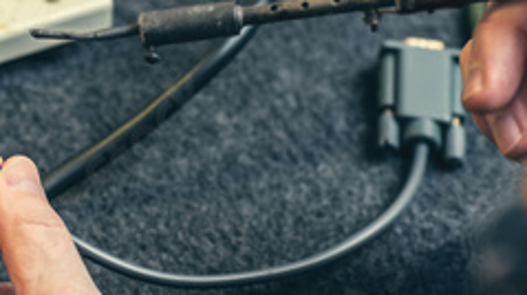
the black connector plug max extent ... 42 millimeters
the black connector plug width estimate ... 27 millimeters
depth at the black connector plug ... 663 millimeters
